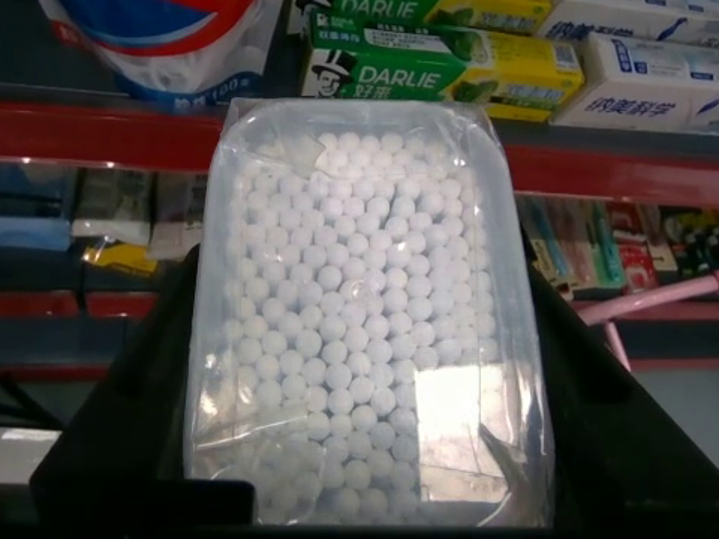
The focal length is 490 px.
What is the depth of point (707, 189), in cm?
41.8
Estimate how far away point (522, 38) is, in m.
0.331
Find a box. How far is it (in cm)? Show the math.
Location: (664, 87)
Edge pixels: (670, 131), (677, 46)
Span in pixels = √((677 − 670)² + (131 − 46)²) = 85 px
Physical span ≈ 6.6 cm
Distance from the camera = focal length × physical span / span in pixels = 490 × 6.6 / 85 = 38.0 cm
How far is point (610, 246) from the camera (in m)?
0.862
